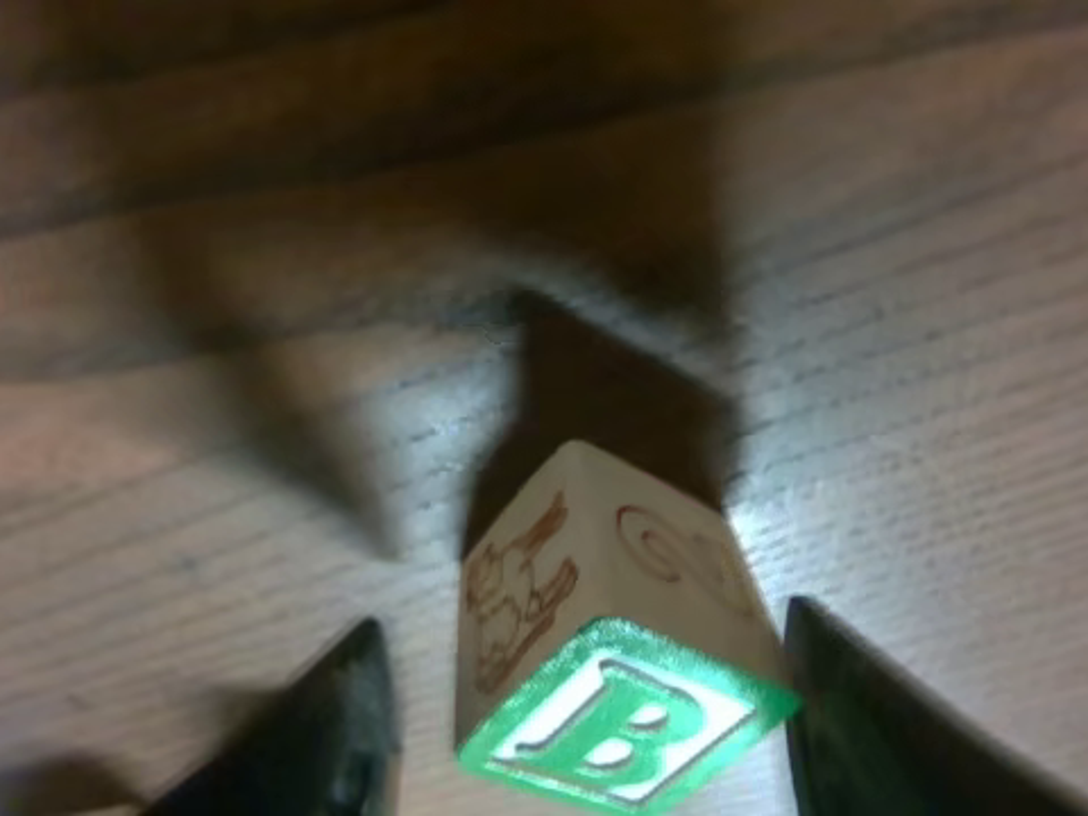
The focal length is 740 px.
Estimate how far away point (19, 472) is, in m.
0.094
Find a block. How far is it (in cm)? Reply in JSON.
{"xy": [617, 678], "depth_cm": 8.1}
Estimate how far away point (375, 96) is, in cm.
7.3
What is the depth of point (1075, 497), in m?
0.111
